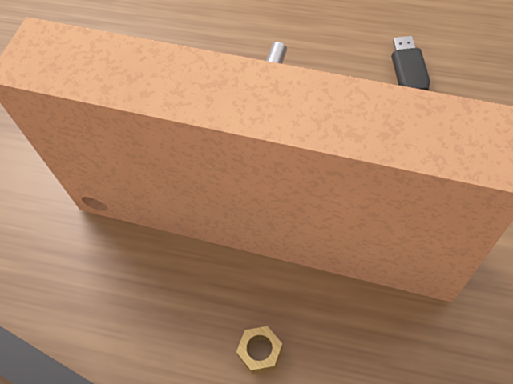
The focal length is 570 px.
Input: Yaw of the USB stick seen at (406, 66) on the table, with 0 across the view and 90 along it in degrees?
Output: 85 degrees
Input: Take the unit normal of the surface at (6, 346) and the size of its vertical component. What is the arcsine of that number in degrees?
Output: 90 degrees
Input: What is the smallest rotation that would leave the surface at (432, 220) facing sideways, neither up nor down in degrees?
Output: 0 degrees
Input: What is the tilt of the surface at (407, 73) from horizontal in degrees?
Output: 1 degree
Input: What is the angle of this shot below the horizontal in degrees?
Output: 61 degrees
